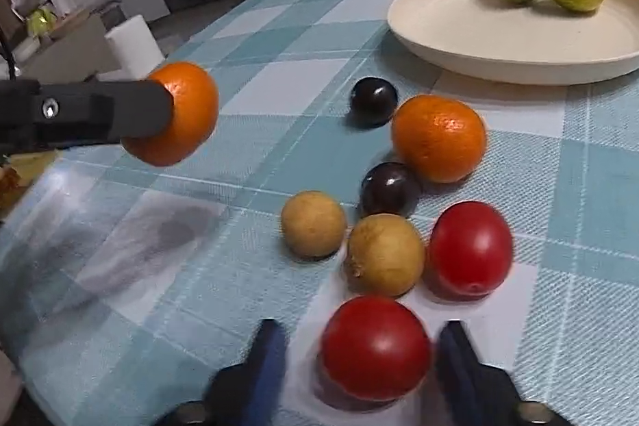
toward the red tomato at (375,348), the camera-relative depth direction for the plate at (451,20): closer
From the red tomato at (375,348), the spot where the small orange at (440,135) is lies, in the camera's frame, 2.6 cm right, 6.6 cm up and 4.6 cm forward.
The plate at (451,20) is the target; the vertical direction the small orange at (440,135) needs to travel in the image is up.
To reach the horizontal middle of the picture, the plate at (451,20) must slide left.
